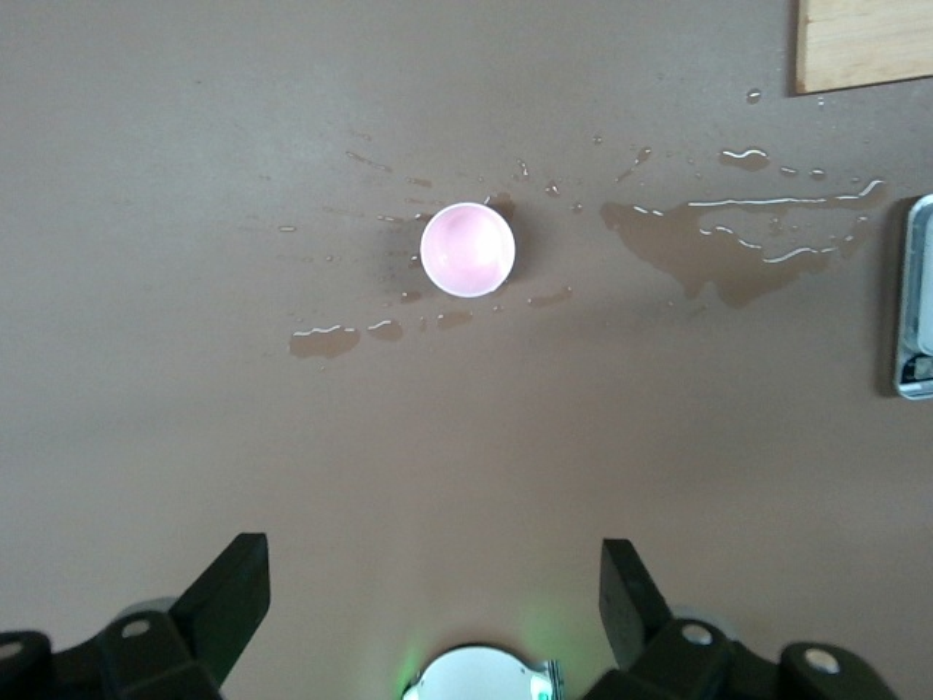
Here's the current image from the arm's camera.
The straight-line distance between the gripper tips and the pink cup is 37.3 centimeters.
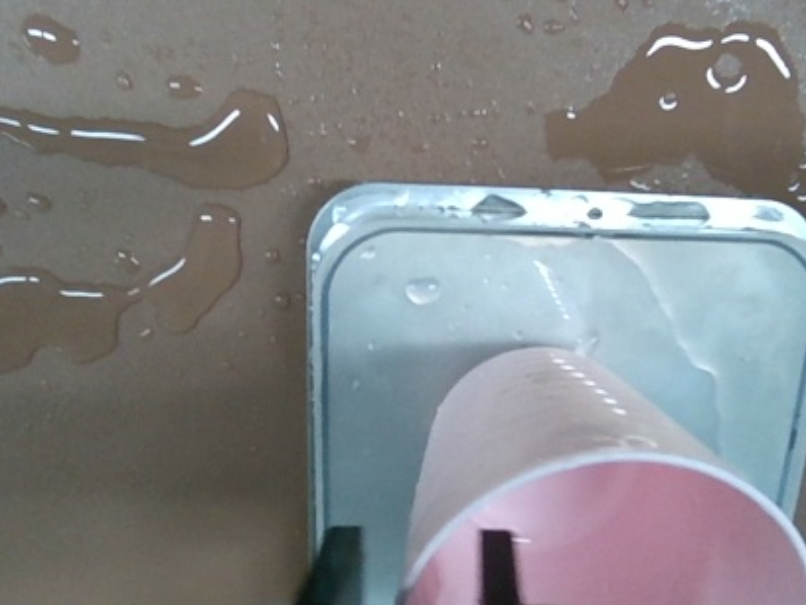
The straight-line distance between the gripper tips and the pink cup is 7.5 centimeters.
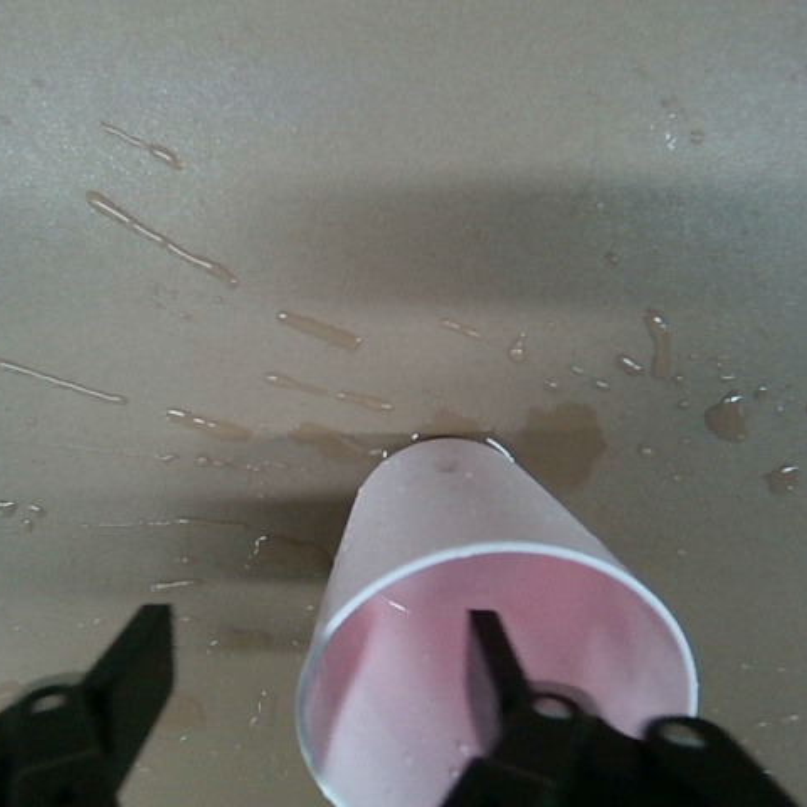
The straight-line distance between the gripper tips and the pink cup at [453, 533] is 6.3 centimeters.
